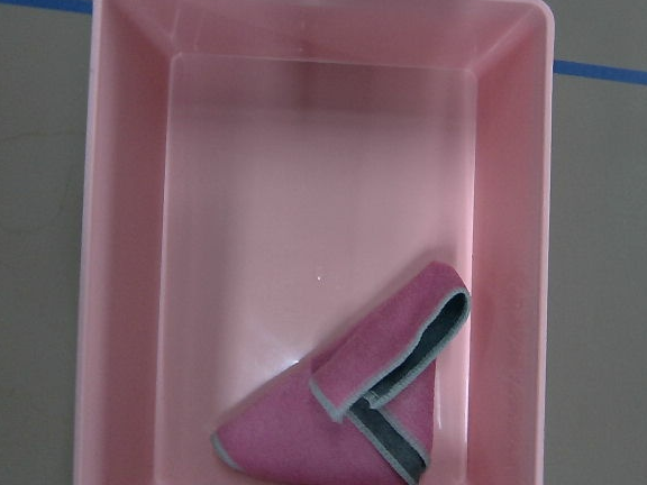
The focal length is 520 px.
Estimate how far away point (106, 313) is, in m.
0.287
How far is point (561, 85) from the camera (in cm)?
39.0
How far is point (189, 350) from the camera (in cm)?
36.6
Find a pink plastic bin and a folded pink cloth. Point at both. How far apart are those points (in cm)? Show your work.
Pink plastic bin: at (124, 227), depth ≈ 30.7 cm
Folded pink cloth: at (354, 406), depth ≈ 35.8 cm
Gap across the image ≈ 18.5 cm
Depth gap = 35.8 - 30.7 = 5.1 cm
Total distance = √(gap across the image² + depth gap²) = √(18.5² + 5.1²) = 19.2 cm
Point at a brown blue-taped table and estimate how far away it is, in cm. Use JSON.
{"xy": [623, 227], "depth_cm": 39.2}
